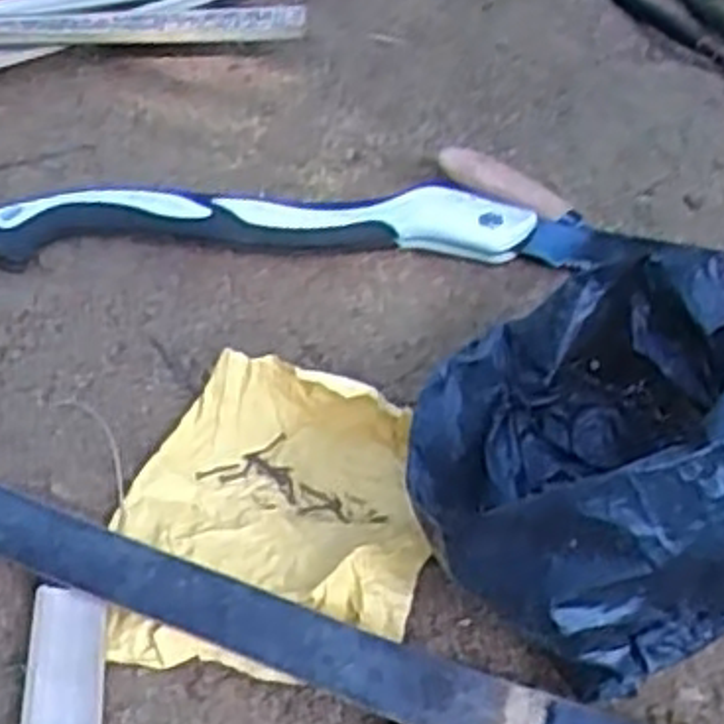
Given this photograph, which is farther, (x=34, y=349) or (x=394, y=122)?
(x=394, y=122)

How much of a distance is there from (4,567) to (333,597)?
15.7cm

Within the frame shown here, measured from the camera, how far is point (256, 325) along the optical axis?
0.647 metres

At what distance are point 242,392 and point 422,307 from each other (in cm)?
12.2

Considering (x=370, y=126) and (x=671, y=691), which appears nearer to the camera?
(x=671, y=691)

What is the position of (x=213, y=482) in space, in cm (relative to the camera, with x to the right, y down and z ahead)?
(-7.5, 6.1, 57.7)

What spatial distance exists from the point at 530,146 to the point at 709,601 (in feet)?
1.269

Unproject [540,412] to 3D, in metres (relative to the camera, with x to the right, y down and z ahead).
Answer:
(0.085, 0.024, 0.554)

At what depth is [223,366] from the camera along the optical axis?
600 mm

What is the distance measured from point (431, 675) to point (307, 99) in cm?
46.4

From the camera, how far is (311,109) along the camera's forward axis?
80.8 cm

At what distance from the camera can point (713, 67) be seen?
829mm

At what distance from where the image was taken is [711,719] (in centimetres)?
49.2

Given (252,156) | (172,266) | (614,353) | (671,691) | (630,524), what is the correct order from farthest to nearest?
1. (252,156)
2. (172,266)
3. (614,353)
4. (671,691)
5. (630,524)

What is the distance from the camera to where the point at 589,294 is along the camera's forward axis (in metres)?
0.545

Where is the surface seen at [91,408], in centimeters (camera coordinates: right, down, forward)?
(-14.4, 2.5, 60.0)

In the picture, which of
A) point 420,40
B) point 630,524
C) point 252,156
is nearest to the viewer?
point 630,524

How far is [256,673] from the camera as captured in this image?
50.4 cm

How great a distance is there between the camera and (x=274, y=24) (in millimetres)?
814

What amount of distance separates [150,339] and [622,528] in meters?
0.307

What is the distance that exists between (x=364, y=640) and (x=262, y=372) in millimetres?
162

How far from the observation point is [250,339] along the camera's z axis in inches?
25.07

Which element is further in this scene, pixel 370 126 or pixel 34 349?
pixel 370 126
